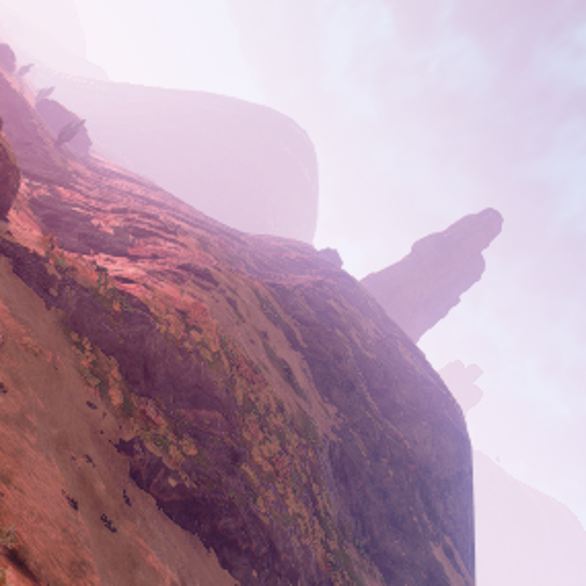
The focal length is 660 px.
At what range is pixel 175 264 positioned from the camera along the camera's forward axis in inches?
1822

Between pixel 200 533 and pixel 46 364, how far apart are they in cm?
1017

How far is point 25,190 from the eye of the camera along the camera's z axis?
172 ft

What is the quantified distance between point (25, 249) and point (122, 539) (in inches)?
546

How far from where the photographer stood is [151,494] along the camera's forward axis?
25985 mm

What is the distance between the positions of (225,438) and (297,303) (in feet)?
107

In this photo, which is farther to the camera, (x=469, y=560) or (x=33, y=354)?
(x=469, y=560)

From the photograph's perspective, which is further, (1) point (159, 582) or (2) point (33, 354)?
(2) point (33, 354)

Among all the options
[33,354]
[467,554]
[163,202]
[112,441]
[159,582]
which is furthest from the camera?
[163,202]

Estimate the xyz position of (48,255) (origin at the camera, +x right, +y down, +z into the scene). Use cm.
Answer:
(-1133, -174, 2917)

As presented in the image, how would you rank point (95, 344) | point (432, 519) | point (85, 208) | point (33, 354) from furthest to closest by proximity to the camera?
point (432, 519)
point (85, 208)
point (95, 344)
point (33, 354)

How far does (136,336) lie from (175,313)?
4741 millimetres

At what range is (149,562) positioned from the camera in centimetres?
2130

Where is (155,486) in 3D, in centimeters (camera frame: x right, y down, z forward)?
(-564, 766, 2633)

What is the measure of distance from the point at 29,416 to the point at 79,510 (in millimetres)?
3257

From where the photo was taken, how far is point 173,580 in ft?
73.9

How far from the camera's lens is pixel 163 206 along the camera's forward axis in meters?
70.6

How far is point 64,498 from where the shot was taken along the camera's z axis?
17.9 m

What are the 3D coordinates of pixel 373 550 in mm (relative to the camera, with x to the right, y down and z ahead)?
(5579, 18804, 50522)

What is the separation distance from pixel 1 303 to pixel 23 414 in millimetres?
5966

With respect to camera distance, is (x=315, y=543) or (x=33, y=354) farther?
(x=315, y=543)

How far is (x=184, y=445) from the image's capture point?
29.2 m

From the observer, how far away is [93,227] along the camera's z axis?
5220cm
